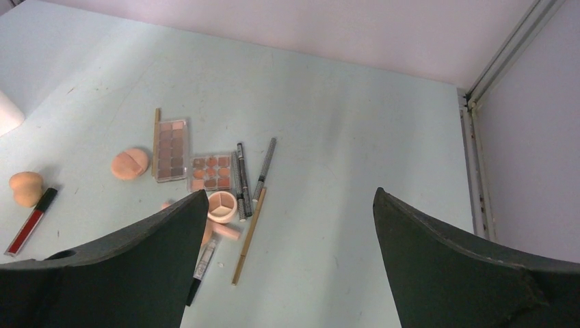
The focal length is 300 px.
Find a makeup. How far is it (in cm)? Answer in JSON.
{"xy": [172, 153], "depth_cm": 51.0}
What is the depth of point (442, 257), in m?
0.081
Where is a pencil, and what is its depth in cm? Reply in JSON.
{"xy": [262, 194], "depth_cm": 47.5}
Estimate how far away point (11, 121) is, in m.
0.515
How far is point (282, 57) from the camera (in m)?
0.682
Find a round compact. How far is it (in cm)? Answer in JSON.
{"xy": [222, 199], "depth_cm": 45.5}
